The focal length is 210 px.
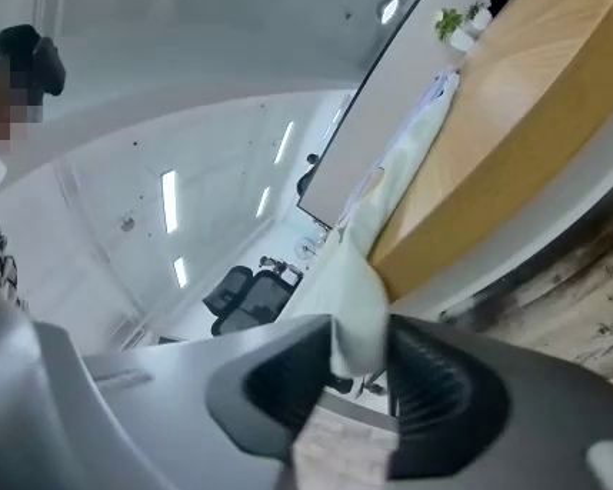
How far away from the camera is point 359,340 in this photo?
10.2cm

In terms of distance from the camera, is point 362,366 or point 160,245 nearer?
point 362,366

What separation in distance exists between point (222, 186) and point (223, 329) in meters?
4.637

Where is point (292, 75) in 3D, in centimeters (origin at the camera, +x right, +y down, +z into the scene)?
(-28.2, -207.0, 223.0)

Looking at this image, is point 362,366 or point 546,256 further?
point 546,256

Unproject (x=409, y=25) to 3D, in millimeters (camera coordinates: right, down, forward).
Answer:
(302, -736, 441)

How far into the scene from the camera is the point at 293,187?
6.691 metres

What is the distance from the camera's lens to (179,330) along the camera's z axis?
17.154 ft

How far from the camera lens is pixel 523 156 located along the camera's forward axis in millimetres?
43

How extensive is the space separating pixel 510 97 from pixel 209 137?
4604 millimetres

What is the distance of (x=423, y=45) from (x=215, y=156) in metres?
4.537

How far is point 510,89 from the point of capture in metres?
0.050

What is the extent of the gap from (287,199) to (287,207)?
27.8cm

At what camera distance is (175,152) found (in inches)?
130.23

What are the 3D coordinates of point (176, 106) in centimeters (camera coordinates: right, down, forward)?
(-98.4, -92.7, 130.9)

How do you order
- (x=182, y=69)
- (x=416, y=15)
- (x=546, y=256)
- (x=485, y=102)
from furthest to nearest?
1. (x=182, y=69)
2. (x=546, y=256)
3. (x=416, y=15)
4. (x=485, y=102)

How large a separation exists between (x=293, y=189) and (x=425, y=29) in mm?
6404

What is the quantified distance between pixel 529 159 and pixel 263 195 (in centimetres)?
684.0

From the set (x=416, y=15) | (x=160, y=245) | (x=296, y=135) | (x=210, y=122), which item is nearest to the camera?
(x=416, y=15)

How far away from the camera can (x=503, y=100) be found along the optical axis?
0.053 meters

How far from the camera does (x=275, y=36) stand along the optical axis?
2.488m

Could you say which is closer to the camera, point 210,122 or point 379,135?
point 379,135

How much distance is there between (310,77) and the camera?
2468mm
